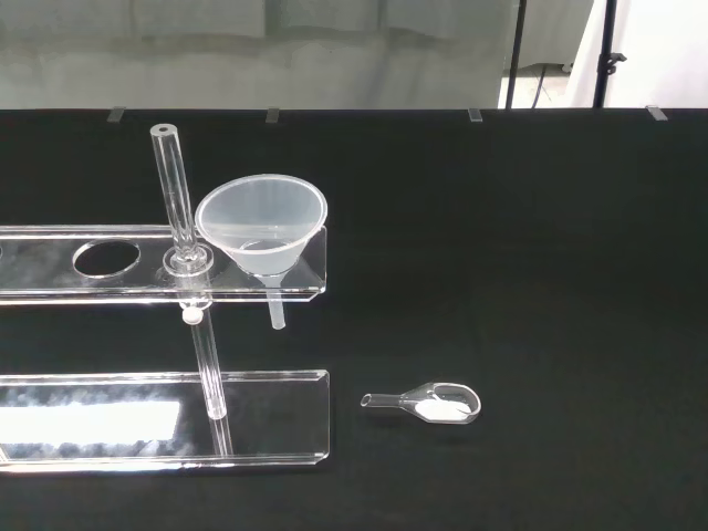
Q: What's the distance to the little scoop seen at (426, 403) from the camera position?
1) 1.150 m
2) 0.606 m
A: 2
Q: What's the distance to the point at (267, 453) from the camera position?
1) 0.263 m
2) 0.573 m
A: 2
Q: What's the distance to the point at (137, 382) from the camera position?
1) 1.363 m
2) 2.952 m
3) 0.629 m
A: 3
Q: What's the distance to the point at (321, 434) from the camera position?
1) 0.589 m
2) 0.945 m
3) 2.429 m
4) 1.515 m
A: 1
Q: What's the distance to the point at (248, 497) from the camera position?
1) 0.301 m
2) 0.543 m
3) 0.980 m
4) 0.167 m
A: 2
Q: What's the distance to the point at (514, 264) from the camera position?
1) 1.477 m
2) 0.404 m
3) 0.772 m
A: 3
